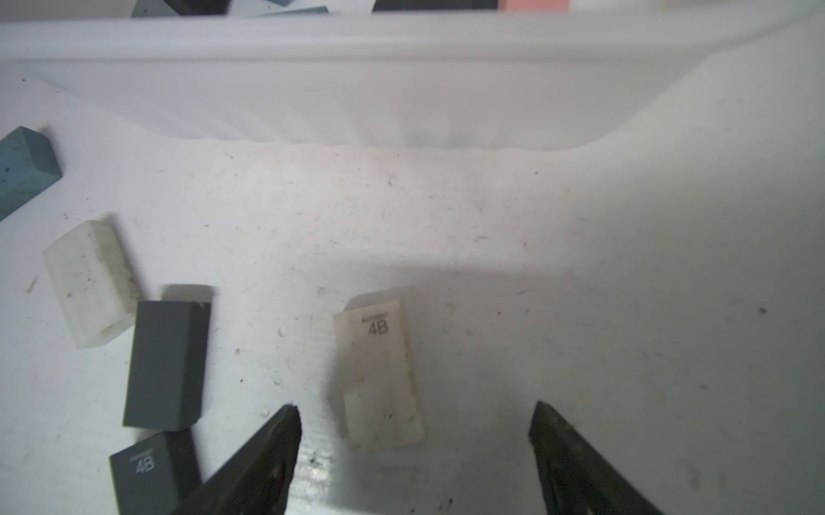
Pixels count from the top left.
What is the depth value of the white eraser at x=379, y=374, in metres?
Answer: about 0.101 metres
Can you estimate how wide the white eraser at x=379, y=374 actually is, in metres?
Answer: about 0.025 metres
